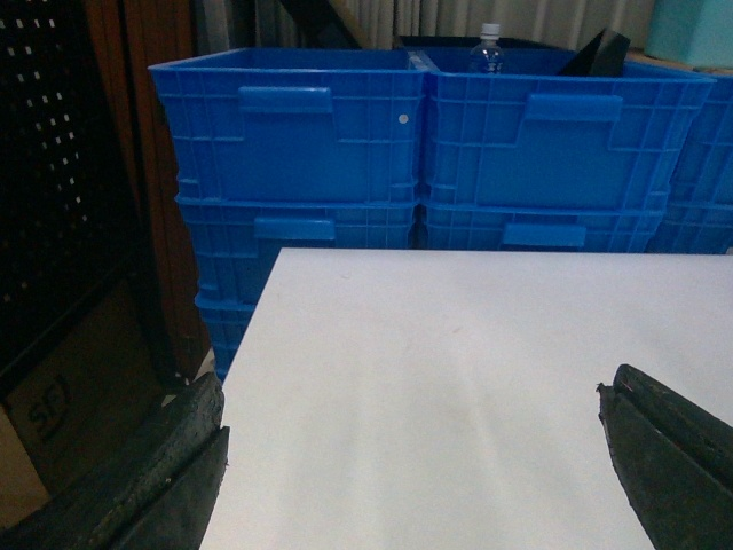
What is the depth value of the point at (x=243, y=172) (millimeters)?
557 mm.

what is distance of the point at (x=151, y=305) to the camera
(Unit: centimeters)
107.7 cm.

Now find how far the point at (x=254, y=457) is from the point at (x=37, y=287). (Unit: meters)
0.666 m.

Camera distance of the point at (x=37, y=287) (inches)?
30.2 in.

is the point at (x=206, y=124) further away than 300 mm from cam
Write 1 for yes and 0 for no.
1

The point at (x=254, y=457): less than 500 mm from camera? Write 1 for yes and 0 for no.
1

